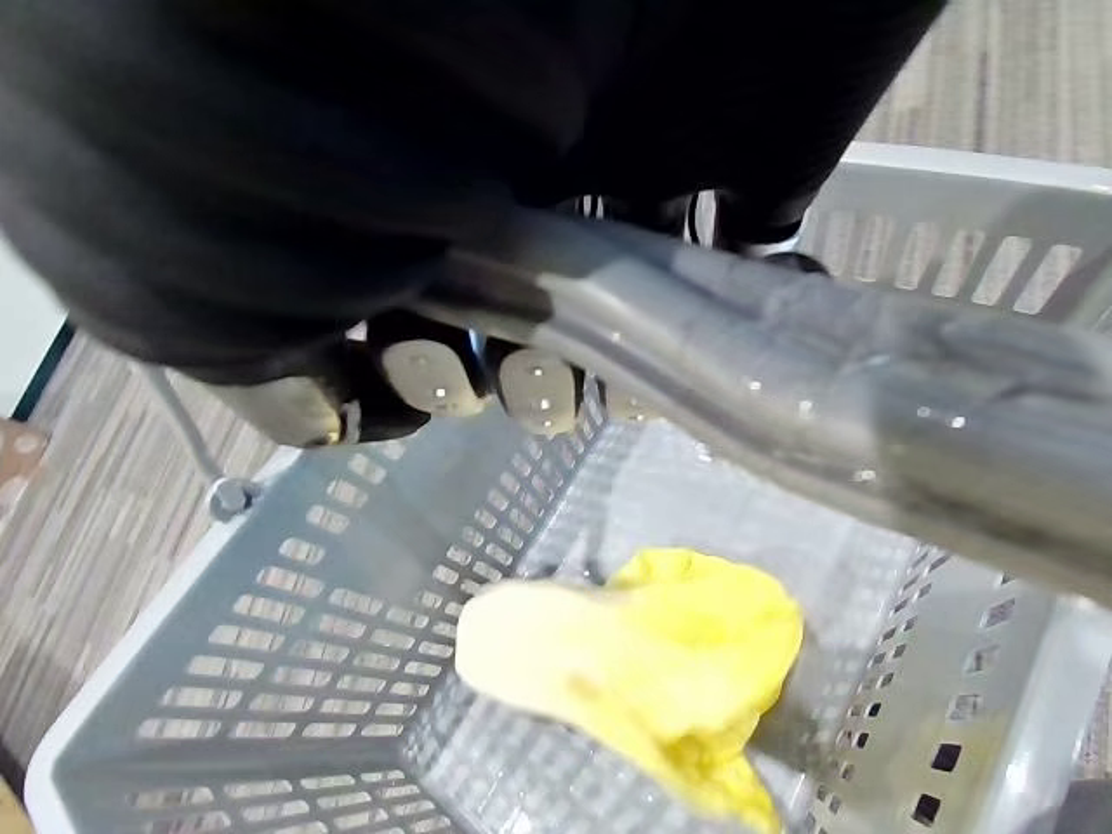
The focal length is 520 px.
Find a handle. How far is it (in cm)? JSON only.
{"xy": [947, 424], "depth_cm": 5.1}
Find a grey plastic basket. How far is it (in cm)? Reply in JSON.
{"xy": [913, 739], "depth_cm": 16.0}
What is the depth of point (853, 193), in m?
0.208
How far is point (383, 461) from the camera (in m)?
0.244
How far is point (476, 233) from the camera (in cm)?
6.6
